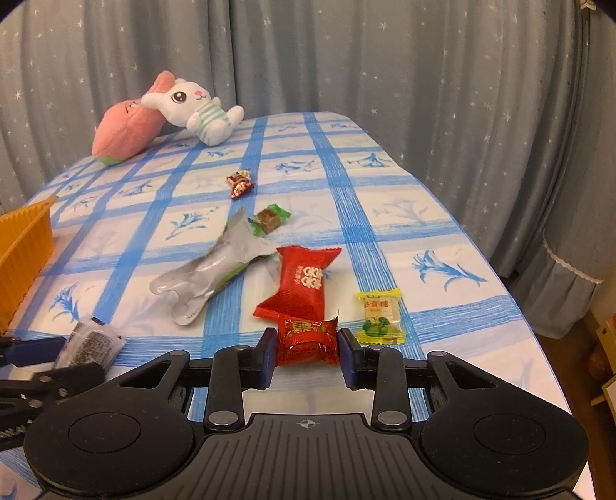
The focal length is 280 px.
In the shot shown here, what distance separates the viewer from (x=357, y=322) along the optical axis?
191 mm

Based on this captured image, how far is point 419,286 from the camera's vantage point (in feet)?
0.70

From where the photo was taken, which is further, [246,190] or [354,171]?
[354,171]

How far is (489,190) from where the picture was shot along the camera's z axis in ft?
2.88

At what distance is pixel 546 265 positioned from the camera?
2.775 feet

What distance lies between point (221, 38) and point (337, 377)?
2.549ft

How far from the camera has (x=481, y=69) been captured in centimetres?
63.0

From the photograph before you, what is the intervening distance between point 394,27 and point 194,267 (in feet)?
2.58

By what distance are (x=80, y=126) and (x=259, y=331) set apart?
0.93m

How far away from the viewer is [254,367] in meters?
0.09

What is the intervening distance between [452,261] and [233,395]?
0.22m

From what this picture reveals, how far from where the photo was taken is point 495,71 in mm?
612

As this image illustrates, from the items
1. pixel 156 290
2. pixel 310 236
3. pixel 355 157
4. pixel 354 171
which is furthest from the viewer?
pixel 355 157

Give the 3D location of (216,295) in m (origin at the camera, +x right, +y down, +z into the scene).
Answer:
(-0.070, 0.022, 0.217)

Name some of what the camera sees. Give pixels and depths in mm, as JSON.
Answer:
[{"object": "red candy", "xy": [308, 340], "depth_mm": 137}]

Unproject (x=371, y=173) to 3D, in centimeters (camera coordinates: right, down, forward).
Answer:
(8.5, -12.4, 36.3)

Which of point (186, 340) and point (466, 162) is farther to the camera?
point (466, 162)

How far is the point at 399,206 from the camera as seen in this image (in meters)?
0.30
